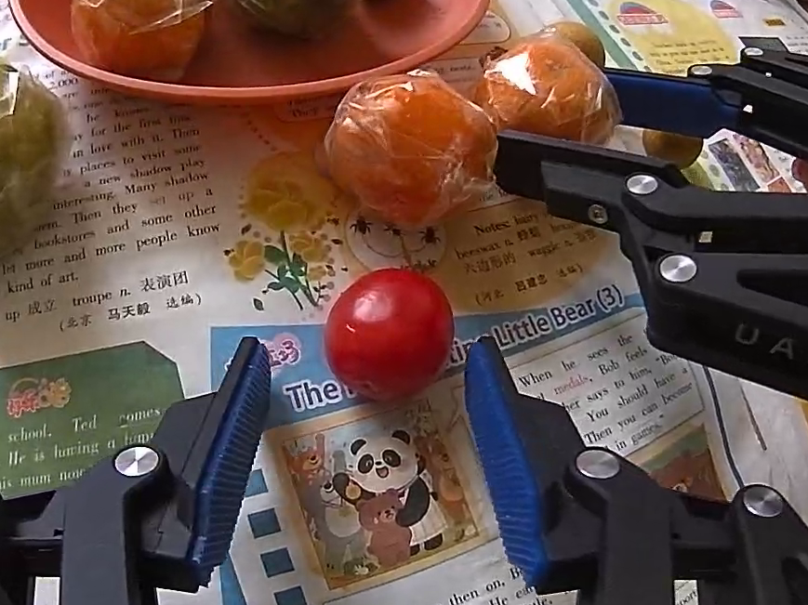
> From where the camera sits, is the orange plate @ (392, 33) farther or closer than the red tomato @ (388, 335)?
farther
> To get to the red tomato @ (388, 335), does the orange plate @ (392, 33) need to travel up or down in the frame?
down
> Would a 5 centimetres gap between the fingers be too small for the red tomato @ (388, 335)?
no
